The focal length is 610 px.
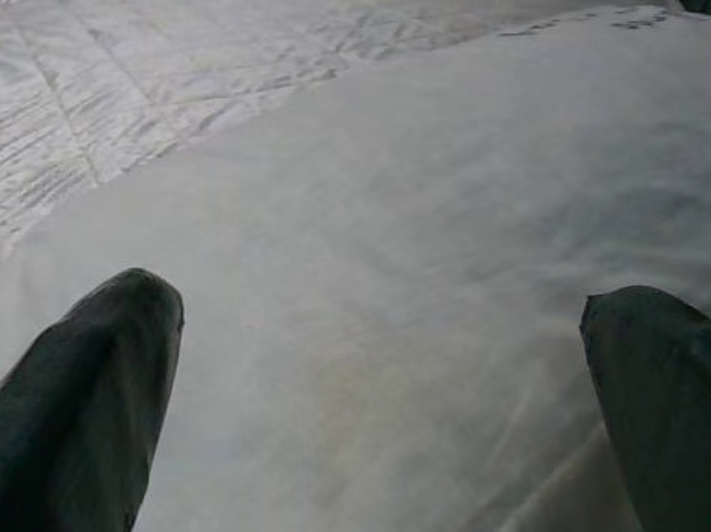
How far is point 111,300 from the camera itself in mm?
83

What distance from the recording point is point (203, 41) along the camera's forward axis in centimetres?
91.0

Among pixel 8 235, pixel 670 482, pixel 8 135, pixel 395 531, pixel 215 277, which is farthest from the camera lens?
pixel 8 135

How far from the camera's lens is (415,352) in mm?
178

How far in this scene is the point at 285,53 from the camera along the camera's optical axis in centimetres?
86.4

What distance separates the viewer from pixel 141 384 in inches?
3.22

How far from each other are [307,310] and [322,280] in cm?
1.4

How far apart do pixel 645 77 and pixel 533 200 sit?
13.3 cm

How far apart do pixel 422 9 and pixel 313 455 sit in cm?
101.0

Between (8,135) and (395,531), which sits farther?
(8,135)

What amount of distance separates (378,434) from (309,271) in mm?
67

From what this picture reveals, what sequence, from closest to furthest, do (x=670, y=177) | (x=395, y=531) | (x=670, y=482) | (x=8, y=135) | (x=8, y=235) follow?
1. (x=670, y=482)
2. (x=395, y=531)
3. (x=670, y=177)
4. (x=8, y=235)
5. (x=8, y=135)

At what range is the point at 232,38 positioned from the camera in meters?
0.924

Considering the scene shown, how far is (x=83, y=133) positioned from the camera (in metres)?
0.652

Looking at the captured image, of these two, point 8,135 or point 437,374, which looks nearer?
point 437,374

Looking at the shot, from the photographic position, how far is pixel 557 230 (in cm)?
22.3

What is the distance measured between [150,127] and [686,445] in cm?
67.1

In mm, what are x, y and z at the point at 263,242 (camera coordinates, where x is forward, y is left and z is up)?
(224, 33, 8)

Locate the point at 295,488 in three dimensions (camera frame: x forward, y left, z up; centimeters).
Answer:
(15.3, 1.5, -5.6)

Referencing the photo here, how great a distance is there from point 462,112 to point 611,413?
0.673 ft

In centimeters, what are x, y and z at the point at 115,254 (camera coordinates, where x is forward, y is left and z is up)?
(25.1, 9.9, 0.5)

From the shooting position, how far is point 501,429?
6.41 inches

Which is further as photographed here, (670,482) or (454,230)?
(454,230)
